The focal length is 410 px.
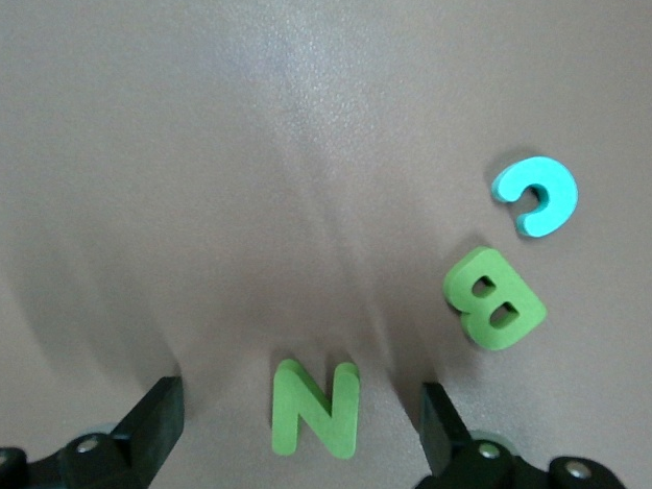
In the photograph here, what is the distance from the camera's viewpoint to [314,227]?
139mm

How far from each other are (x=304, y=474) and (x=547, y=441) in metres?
0.089

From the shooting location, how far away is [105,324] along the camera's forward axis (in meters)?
0.145

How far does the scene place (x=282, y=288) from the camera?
14.1 cm

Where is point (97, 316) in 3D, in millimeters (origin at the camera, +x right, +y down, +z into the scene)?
(-82, 26, 145)

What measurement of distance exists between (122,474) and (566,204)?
0.145 meters

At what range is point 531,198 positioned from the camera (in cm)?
13.5

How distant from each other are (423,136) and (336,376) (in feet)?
0.282

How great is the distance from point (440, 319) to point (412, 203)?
0.042m

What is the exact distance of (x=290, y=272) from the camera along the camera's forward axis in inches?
5.54

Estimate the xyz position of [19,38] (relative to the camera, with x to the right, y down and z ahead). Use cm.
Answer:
(-10.3, -6.9, 13.6)

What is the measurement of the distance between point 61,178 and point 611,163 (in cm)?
18.8

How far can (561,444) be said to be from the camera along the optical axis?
144 millimetres

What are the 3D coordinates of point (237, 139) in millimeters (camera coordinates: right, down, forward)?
(-30, -36, 137)

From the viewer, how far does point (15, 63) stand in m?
0.137

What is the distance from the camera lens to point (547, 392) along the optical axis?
142mm

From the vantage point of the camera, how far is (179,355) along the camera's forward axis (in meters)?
0.145

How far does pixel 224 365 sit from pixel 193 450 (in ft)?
0.117
